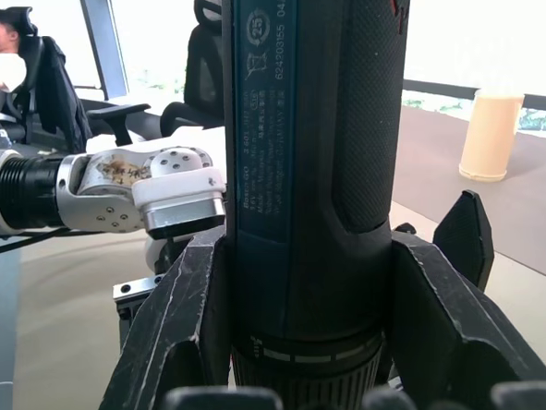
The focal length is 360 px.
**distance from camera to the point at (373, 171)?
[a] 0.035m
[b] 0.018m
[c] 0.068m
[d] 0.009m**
[c]

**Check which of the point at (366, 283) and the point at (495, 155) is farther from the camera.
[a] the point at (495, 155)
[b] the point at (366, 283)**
[a]

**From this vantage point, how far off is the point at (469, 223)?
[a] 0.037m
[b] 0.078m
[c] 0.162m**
[c]

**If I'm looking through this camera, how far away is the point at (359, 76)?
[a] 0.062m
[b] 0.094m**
[a]

